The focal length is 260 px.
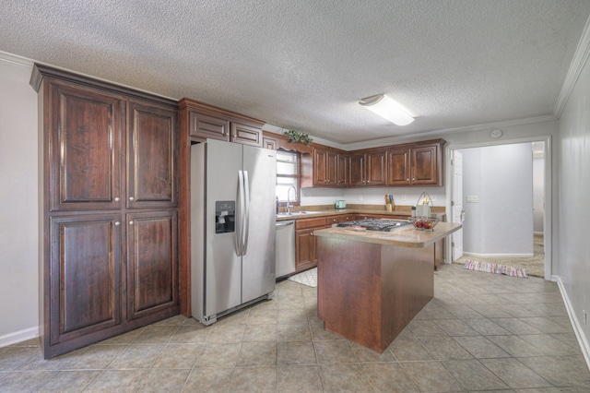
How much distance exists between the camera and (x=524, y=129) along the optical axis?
3.83 metres

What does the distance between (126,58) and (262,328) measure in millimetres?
2543

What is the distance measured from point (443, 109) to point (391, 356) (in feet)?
9.66

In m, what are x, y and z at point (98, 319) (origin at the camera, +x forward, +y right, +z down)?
(2.23, -1.68, 1.05)

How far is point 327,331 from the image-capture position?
7.75 feet

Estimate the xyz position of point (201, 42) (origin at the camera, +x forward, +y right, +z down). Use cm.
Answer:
(184, -66, -108)

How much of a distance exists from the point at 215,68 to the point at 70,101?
1188mm

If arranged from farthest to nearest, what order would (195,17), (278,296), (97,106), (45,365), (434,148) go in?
(434,148) → (278,296) → (97,106) → (45,365) → (195,17)

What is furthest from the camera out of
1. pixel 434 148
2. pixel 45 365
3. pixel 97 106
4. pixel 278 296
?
pixel 434 148

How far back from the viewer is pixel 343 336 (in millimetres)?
2266

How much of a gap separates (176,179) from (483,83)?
3230 mm

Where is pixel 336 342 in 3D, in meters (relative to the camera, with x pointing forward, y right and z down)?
(2.18, 0.35, 1.22)

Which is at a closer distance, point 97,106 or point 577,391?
point 577,391

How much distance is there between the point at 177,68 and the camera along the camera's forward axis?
220 centimetres

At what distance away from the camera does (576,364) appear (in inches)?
73.3

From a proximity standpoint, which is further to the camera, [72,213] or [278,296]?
[278,296]

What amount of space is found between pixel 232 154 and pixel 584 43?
113 inches

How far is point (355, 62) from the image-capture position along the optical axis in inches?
83.4

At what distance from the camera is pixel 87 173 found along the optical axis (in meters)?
2.18

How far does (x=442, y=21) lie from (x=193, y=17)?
5.03 feet

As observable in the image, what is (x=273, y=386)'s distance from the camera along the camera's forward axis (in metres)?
1.69

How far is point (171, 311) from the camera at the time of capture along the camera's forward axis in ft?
8.89
